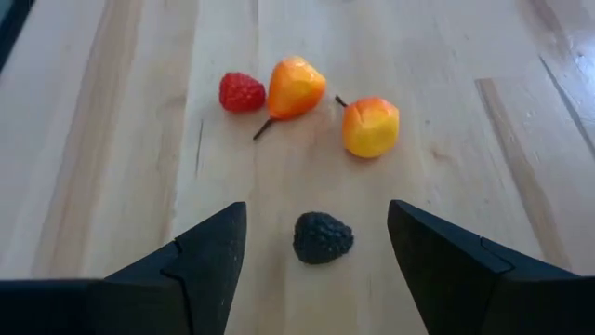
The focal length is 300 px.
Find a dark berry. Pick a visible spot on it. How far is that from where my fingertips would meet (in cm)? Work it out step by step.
Where the fingertips would meet: at (325, 217), depth: about 10.9 cm
Dark berry: at (323, 236), depth: about 13.1 cm
Ahead = object depth - fingertip depth = 13.1 - 10.9 = 2.2 cm
Right of the fingertips: about 0.1 cm
Down from the fingertips: about 1.2 cm
Distance = sqrt(ahead^2 + right^2 + down^2) = sqrt(2.2^2 + 0.1^2 + 1.2^2) = 2.5 cm
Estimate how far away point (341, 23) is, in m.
0.21
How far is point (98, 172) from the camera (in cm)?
17.4
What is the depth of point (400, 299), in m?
0.13
